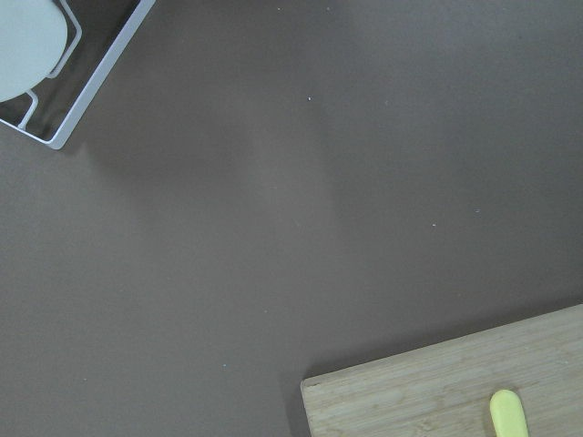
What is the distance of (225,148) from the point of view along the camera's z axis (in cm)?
31.4

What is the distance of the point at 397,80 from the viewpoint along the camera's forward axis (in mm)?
330

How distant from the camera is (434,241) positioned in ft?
1.030

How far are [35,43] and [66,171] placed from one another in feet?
0.364

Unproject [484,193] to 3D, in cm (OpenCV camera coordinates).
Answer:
(14.7, -2.0, 32.2)

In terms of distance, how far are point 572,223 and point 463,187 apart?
89 millimetres

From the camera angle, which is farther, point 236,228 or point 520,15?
point 520,15

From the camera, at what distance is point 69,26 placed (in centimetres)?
28.9

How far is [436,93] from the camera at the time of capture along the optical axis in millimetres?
331

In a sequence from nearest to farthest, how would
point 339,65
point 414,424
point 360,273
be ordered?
point 414,424
point 360,273
point 339,65

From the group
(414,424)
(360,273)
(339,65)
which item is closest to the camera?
(414,424)

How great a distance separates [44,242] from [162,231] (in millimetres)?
82

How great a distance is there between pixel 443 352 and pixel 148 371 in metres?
0.200

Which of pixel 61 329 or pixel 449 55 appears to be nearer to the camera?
pixel 61 329

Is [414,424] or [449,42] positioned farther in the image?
[449,42]

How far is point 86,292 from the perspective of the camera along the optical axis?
29.3cm

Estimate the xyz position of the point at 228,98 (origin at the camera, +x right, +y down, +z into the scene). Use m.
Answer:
(-0.048, -0.092, 0.319)

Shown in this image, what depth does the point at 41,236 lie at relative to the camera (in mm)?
296

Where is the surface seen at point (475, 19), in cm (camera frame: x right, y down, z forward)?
(14.9, -16.3, 34.2)

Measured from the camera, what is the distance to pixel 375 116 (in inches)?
12.79

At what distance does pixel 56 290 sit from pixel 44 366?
51 millimetres

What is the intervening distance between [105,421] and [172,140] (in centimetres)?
19.9

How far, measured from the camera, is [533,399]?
0.933 feet
